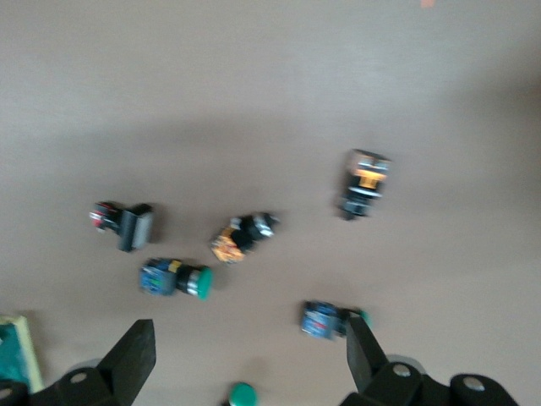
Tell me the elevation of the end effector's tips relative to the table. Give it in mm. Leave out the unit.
223

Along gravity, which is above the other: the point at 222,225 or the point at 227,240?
point at 227,240

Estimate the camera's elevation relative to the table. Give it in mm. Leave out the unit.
362

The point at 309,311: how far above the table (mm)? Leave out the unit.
21

